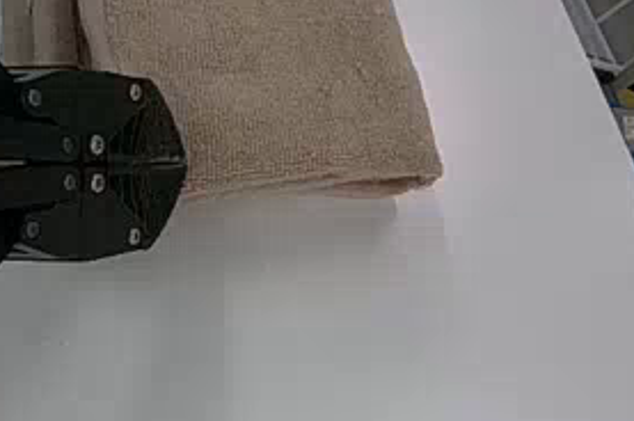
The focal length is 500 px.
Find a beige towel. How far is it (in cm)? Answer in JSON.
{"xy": [230, 5], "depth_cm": 25.1}
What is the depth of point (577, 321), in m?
0.307
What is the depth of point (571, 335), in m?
0.299
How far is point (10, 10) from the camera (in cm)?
21.6
